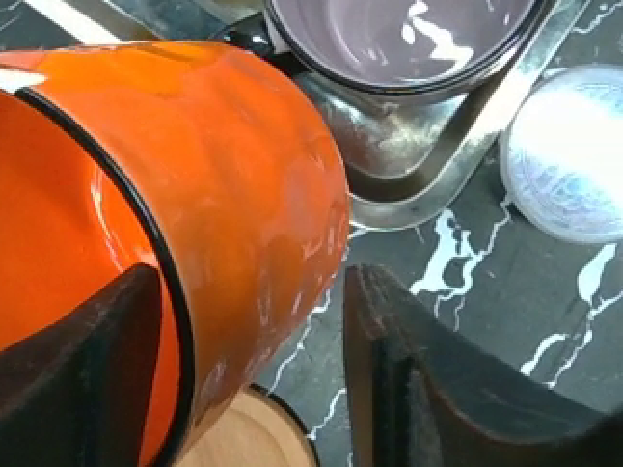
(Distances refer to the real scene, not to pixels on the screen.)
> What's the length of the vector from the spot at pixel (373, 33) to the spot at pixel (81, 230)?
distance from the spot at pixel (373, 33) to the spot at pixel (81, 230) is roughly 0.16 meters
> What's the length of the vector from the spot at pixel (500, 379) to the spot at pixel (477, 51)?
distance from the spot at pixel (500, 379) to the spot at pixel (477, 51) is roughly 0.23 meters
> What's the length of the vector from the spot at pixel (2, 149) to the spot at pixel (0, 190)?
distance from the spot at pixel (2, 149) to the spot at pixel (0, 190) is roughly 0.01 meters
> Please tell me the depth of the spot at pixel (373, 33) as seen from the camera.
Looking through the camera, the spot at pixel (373, 33) is about 0.30 meters away.
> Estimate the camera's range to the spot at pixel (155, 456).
The spot at pixel (155, 456) lies at roughly 0.13 meters from the camera.
